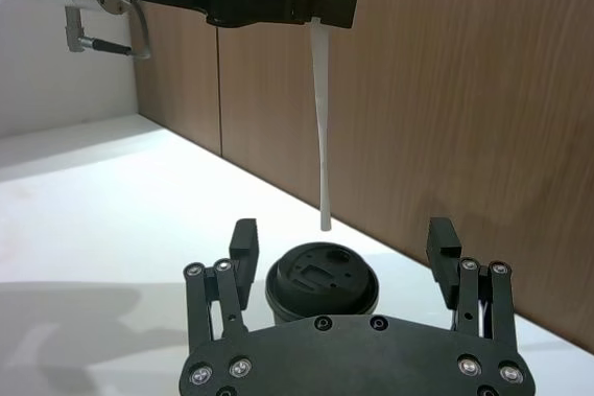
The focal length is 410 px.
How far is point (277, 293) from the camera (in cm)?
31.6
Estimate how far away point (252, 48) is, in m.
0.65
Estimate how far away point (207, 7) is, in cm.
27.2
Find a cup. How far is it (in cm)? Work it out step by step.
Pixel: (323, 283)
Edges: (266, 285), (375, 274)
Size in pixels = sqrt((375 - 266)^2 + (285 - 274)^2) = 110 px
Actual size: about 8.8 cm
Depth = focal length * actual size / size in pixels = 410 * 8.8 / 110 = 32.8 cm
